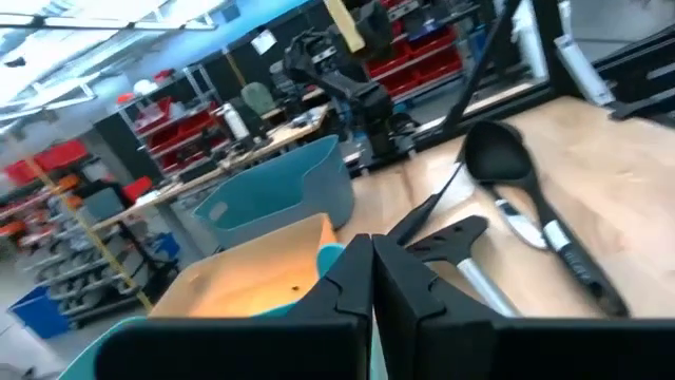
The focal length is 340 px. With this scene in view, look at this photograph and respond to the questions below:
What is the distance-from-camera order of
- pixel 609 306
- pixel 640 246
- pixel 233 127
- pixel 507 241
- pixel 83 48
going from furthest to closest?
1. pixel 83 48
2. pixel 233 127
3. pixel 507 241
4. pixel 640 246
5. pixel 609 306

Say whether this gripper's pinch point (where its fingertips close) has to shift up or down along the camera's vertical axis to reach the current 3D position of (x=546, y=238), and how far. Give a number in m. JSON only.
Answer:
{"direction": "down", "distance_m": 0.027}

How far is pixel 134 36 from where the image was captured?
463.8 centimetres

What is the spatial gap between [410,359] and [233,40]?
17.234ft

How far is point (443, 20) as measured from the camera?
3.63 metres

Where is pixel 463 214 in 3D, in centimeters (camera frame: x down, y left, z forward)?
(2.9, -17.0, 47.1)

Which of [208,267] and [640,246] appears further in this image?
[208,267]

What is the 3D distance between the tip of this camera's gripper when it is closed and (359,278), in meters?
0.04

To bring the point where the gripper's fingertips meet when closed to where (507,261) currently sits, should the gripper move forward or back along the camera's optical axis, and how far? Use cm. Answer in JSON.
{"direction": "forward", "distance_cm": 25.0}

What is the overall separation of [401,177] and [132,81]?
5579 millimetres

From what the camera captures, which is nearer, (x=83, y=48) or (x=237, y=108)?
(x=237, y=108)

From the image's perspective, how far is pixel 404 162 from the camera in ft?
2.44

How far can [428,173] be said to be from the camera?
2.096ft

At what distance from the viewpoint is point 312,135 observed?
2.26 meters

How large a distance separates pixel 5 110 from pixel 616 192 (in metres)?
6.03

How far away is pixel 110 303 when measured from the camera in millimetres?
3003

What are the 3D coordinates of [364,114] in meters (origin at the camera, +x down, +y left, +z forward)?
(-0.167, -0.051, 0.724)

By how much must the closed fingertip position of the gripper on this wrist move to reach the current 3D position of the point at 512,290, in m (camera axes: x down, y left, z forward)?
(0.074, -0.154, 0.215)

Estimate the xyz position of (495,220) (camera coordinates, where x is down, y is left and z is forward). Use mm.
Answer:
(34, -196, 431)

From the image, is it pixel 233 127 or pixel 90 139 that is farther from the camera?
pixel 90 139

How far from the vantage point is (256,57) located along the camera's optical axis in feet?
15.31

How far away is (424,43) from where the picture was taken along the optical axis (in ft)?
13.32

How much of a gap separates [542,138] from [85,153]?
3.23 meters

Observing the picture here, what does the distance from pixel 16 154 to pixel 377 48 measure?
5590 mm

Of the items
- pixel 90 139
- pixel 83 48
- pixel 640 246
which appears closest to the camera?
pixel 640 246

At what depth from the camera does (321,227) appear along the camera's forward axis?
51.2 centimetres

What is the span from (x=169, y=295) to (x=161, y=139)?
17.304ft
